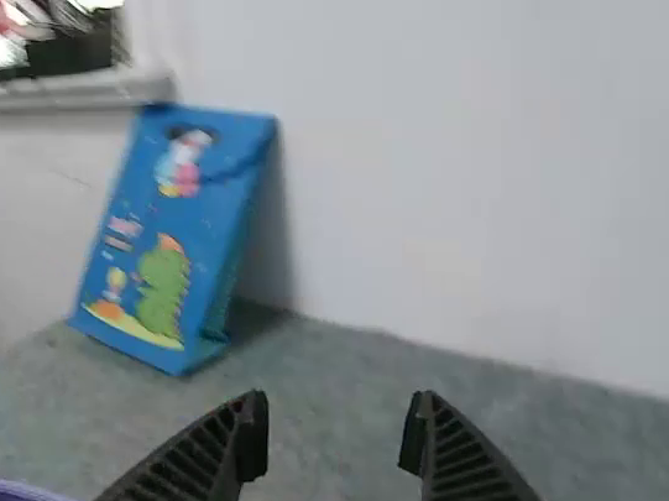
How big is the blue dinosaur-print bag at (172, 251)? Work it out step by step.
Physical size ≈ 26.2 cm
Opposite edges: (139, 359), (216, 110)
Size in the image = sqrt((216 - 139)^2 + (359 - 110)^2) = 261 px
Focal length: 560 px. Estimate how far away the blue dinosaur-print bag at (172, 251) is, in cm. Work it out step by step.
Distance = focal length * physical size / size in the image = 560 * 26.2 / 261 = 56.2 cm
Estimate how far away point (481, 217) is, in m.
0.452
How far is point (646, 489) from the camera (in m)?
0.358
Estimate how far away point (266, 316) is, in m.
0.619
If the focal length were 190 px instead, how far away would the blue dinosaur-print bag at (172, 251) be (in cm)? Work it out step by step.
Distance = focal length * physical size / size in the image = 190 * 26.2 / 261 = 19.1 cm
